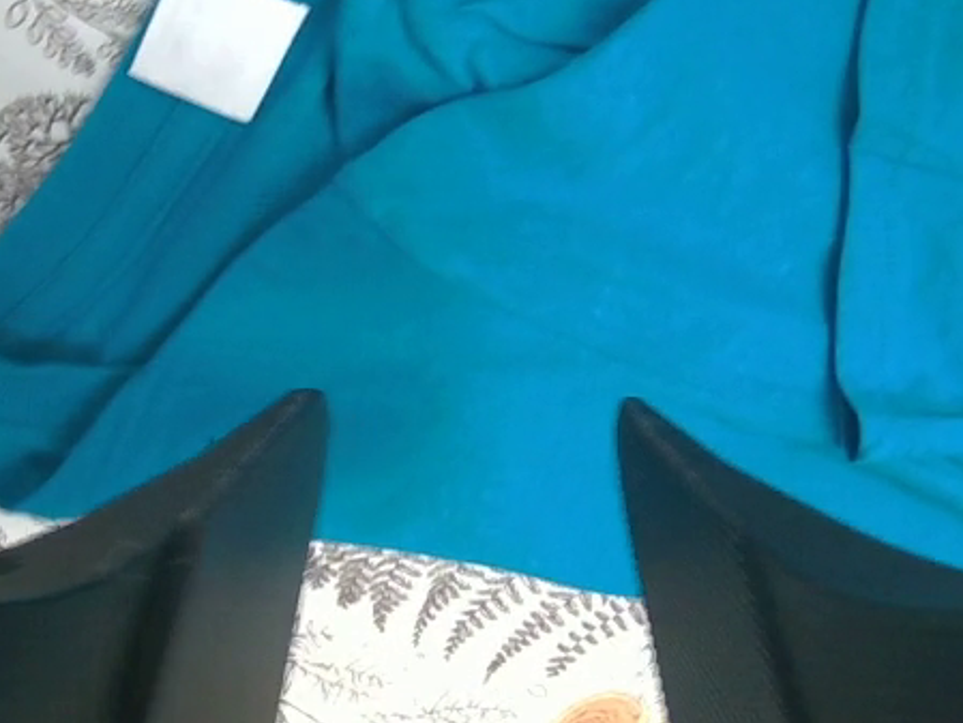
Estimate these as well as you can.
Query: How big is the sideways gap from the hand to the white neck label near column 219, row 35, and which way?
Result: I'd say 4.5 centimeters left.
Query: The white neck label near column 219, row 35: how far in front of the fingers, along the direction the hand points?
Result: About 5.5 centimeters.
